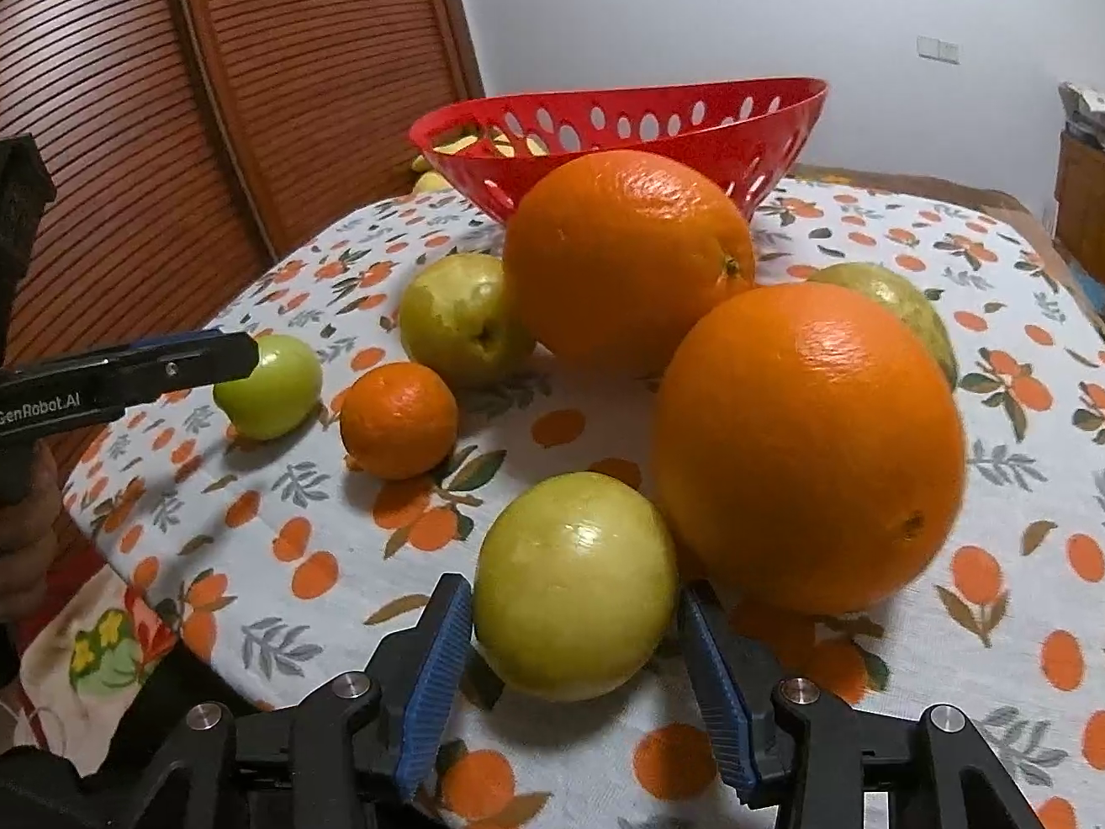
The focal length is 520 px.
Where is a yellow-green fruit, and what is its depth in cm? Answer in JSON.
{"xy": [576, 566], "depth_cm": 10.6}
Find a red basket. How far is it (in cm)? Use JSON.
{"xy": [739, 134], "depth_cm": 17.6}
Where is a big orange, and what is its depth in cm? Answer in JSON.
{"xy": [809, 464], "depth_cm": 8.8}
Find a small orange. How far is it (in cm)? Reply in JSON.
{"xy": [399, 415], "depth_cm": 17.3}
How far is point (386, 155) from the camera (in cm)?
96.9
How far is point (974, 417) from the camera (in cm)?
16.8
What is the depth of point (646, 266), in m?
0.136
